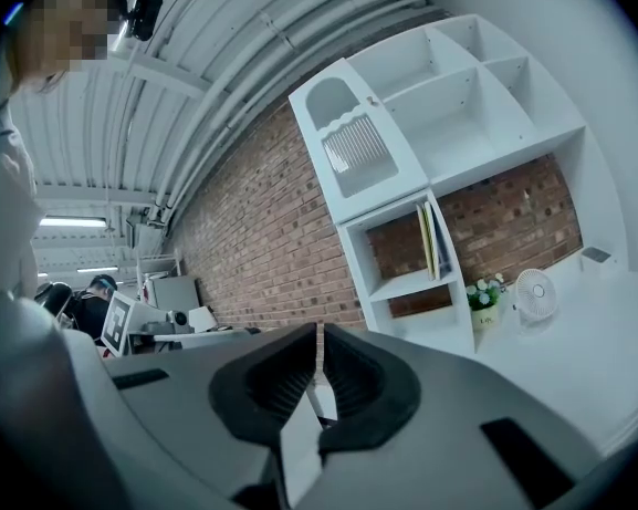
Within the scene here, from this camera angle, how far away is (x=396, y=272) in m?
0.725

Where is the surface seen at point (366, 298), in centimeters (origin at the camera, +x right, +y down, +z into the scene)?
(14.5, 13.4, 49.7)

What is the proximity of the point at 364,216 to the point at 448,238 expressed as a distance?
0.790 feet

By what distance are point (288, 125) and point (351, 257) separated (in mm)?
1072

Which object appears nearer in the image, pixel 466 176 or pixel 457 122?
pixel 466 176

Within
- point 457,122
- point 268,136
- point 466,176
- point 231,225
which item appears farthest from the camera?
point 231,225

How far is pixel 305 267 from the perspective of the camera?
98.5 centimetres

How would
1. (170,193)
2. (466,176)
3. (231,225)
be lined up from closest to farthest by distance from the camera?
1. (466,176)
2. (231,225)
3. (170,193)

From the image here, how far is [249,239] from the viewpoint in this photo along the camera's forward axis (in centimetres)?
123.7

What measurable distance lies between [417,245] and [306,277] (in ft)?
2.032

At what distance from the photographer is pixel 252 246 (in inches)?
48.15

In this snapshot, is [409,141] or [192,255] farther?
[192,255]

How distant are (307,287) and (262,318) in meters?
0.540

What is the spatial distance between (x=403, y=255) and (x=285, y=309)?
807 millimetres

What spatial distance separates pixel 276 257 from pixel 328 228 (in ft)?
1.400

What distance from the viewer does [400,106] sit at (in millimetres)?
414

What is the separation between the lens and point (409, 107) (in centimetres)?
41.9

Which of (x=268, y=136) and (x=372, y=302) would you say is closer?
(x=372, y=302)

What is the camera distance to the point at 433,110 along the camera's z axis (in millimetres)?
430

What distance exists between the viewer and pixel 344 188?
0.490 m

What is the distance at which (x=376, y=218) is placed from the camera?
511mm

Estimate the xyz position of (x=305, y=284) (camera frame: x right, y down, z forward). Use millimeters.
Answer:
(-80, 180, 996)

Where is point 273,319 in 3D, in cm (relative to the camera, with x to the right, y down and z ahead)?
(-33.1, 47.3, 117.5)
